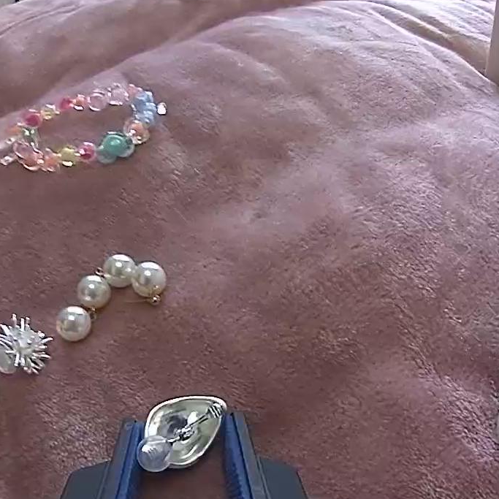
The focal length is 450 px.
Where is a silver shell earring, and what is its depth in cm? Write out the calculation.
Position in the image: (185, 423)
Edges: (172, 468), (191, 396)
Apparent size = sqrt((191 - 172)**2 + (468 - 396)**2) = 74 px
Physical size ~ 2.1 cm
Distance = focal length * physical size / apparent size = 450 * 2.1 / 74 = 12.8 cm
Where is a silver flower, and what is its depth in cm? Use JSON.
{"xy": [23, 340], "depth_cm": 14.4}
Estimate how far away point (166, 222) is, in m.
0.17
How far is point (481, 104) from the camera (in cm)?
21.1
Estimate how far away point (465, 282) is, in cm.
13.5
